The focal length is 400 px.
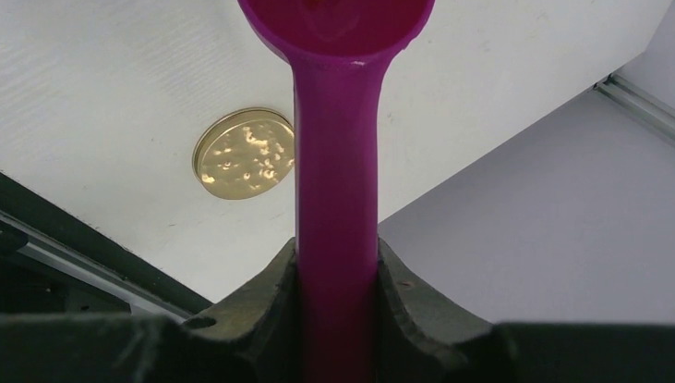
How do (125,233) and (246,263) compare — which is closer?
(125,233)

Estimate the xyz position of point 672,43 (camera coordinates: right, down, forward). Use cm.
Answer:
(45.8, -20.1, 53.8)

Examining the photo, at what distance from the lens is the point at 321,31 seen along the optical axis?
0.10 m

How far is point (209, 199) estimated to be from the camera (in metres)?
0.35

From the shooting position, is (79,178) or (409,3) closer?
(409,3)

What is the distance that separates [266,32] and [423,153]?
392mm

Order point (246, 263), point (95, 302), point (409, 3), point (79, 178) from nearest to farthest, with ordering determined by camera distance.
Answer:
point (409, 3)
point (79, 178)
point (95, 302)
point (246, 263)

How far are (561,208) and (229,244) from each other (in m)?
0.46

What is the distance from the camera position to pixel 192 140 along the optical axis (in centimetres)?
29.6

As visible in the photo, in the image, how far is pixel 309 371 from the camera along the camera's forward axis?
0.339 ft

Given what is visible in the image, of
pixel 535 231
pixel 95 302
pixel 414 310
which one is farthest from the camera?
pixel 535 231

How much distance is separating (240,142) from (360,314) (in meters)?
0.23

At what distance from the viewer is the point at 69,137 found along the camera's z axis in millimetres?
248

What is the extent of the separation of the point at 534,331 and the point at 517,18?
0.43 m

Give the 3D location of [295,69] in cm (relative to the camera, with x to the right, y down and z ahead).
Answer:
(-1.1, -3.2, 10.6)

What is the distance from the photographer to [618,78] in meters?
0.64

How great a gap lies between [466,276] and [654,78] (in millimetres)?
409

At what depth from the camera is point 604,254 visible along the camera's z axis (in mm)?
526

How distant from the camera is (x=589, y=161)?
1.966ft

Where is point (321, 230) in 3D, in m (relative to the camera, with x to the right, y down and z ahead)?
(-0.004, 0.010, 0.106)

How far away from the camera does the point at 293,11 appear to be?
10.2 cm

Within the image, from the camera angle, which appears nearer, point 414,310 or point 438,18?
point 414,310

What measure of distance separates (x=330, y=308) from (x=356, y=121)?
0.162 feet
